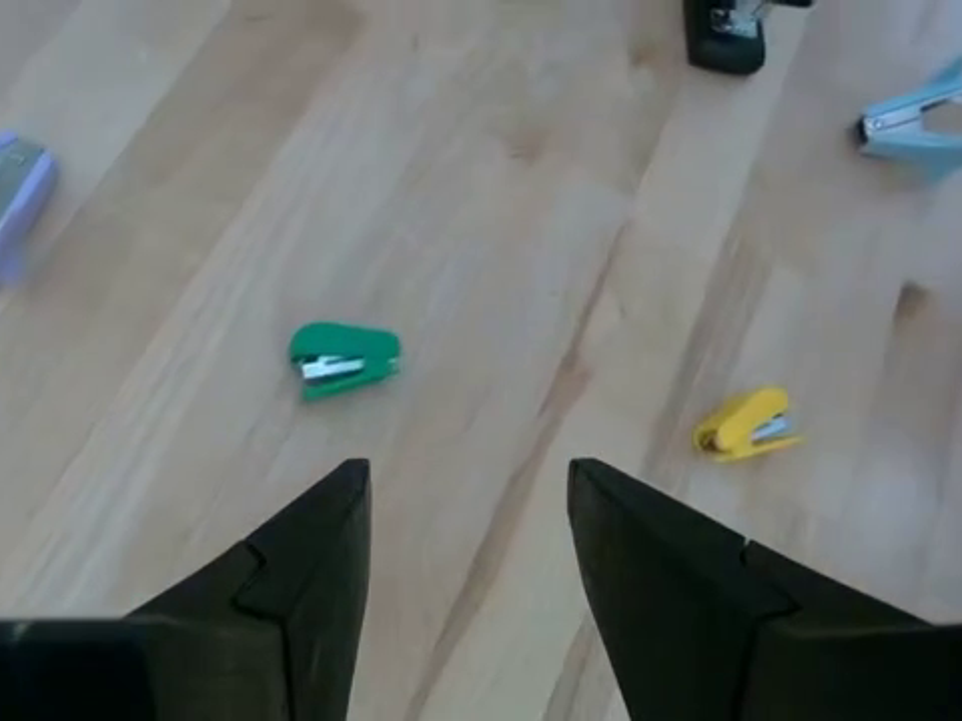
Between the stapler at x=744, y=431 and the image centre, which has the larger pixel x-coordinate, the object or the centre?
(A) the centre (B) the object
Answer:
B
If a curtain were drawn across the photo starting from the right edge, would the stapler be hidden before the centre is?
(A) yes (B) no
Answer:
A
